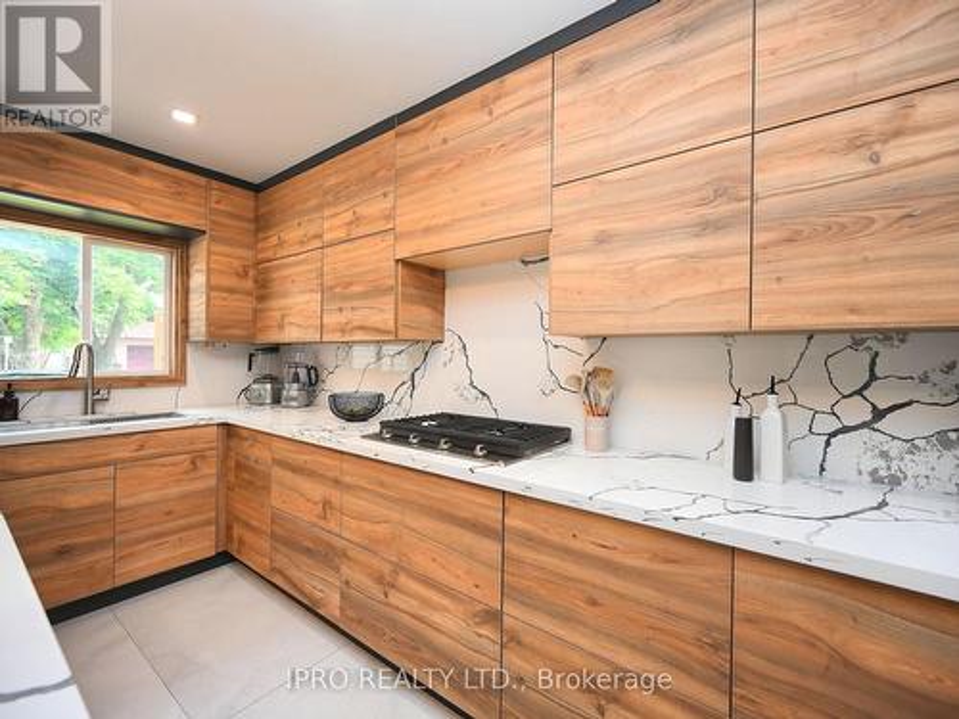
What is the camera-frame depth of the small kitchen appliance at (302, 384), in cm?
280.1
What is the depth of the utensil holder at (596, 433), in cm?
160.1
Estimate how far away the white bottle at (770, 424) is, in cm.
121.3
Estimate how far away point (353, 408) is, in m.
2.18
